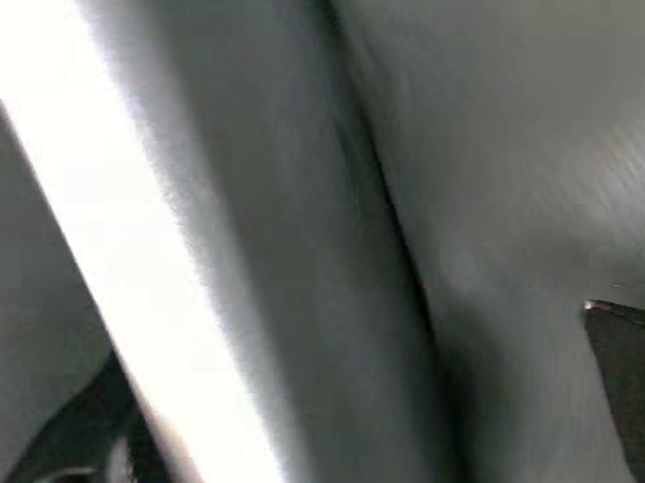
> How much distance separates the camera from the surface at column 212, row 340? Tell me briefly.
0.068 m.
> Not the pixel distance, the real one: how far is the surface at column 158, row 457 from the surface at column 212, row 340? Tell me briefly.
About 0.018 m, straight-line.
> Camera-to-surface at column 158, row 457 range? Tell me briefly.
It's roughly 0.070 m from the lens.
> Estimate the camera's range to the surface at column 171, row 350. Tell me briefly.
That's 0.067 m.
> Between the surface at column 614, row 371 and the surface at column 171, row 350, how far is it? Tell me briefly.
Close to 0.072 m.
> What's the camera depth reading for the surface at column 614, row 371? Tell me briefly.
The depth is 0.085 m.
